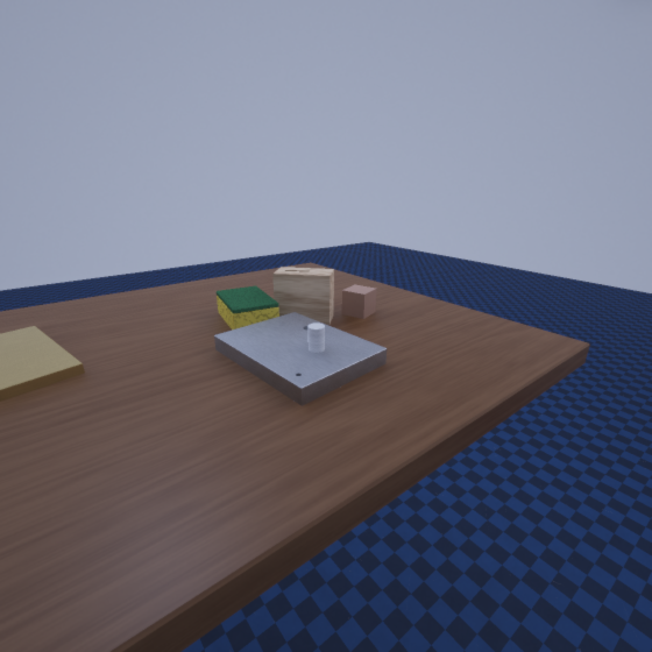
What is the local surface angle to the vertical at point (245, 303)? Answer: roughly 88 degrees
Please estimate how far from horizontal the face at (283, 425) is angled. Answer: roughly 0 degrees
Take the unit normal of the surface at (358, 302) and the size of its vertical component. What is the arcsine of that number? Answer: roughly 0 degrees
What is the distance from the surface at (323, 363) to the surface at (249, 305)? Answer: roughly 17cm
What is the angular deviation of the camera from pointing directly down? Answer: roughly 68 degrees
